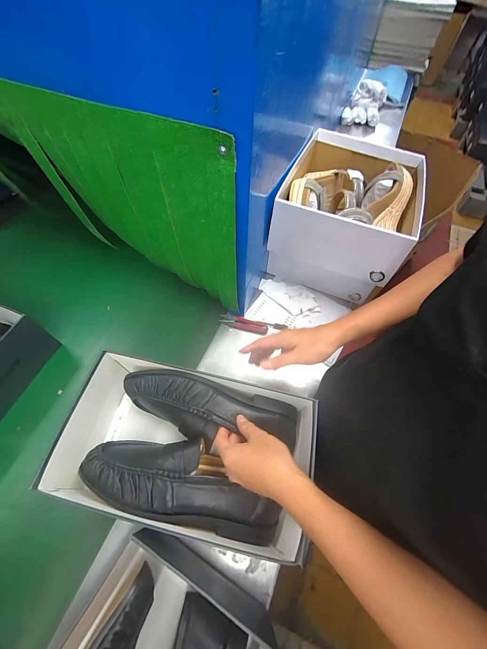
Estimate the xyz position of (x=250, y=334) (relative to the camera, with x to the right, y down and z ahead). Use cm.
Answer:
(1.4, 2.0, 58.6)

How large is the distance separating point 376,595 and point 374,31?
68.45 inches

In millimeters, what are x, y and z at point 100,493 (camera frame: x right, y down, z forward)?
(-186, 220, 360)

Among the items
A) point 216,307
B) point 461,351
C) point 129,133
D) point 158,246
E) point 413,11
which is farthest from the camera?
point 413,11

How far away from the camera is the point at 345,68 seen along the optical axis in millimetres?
1176

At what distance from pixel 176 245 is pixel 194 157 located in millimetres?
174

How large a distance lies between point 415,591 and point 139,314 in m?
0.59

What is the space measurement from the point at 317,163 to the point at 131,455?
0.68m

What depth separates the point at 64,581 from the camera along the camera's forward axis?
1.285ft

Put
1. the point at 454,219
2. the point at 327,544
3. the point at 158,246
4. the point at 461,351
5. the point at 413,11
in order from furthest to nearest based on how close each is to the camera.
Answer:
the point at 454,219, the point at 413,11, the point at 158,246, the point at 327,544, the point at 461,351

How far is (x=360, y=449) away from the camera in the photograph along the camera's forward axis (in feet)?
1.01

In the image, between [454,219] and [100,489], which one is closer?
[100,489]

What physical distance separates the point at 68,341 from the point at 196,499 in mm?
431

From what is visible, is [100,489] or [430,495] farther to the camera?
[100,489]

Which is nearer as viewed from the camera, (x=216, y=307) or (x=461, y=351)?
(x=461, y=351)

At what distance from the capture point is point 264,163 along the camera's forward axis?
582 millimetres

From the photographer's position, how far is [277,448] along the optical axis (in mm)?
332

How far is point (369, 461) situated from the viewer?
11.63 inches

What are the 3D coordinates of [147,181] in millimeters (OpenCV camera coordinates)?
(-136, -202, 391)

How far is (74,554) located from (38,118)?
0.63 metres

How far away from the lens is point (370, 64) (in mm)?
1201

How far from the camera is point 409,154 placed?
1.893 feet

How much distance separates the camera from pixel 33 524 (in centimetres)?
42.4
